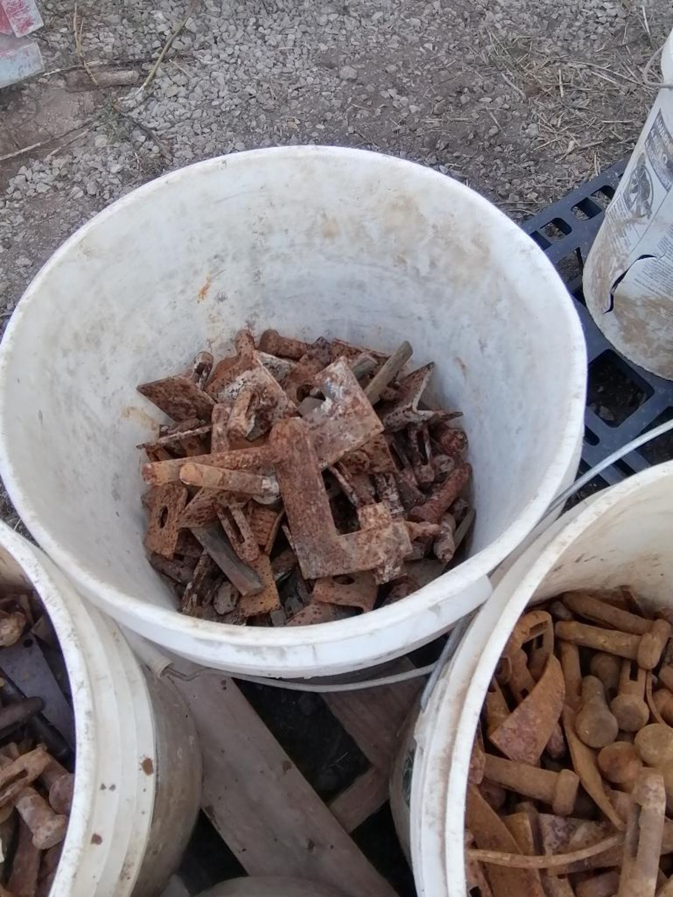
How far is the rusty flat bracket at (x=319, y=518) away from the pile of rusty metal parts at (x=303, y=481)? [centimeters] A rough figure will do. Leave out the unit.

3

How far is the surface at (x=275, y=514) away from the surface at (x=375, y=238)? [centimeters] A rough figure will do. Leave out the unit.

24

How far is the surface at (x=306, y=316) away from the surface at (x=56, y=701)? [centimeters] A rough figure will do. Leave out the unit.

38

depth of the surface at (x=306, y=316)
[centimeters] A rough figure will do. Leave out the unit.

95

